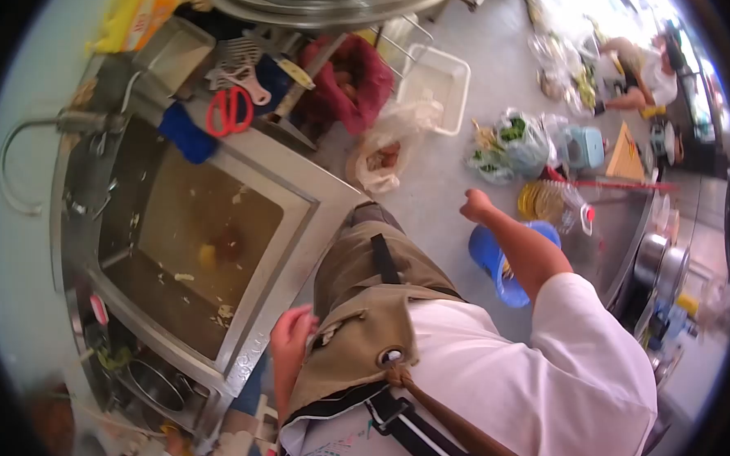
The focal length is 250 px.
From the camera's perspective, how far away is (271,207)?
1.961 feet

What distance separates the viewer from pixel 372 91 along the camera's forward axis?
2.832ft

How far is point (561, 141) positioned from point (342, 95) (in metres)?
1.44

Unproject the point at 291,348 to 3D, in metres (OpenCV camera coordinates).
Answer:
(-0.112, 0.184, 0.343)

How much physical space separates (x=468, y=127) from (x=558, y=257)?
1.16 m

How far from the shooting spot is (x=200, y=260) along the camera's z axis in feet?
2.04

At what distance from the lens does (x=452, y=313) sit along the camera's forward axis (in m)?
0.32

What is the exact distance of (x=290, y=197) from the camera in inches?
17.65

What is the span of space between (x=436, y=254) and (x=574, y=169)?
3.829 ft

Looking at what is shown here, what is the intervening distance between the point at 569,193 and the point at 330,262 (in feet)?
4.06

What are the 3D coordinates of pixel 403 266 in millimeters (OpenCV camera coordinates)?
(75, 75, 486)

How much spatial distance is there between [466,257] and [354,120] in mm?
983

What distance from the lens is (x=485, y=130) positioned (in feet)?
3.76

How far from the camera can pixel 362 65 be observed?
85.2 cm

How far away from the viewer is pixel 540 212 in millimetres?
1215

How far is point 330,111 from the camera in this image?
3.248ft

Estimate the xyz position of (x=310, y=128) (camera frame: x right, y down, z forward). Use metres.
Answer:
(-0.264, -0.483, 1.142)
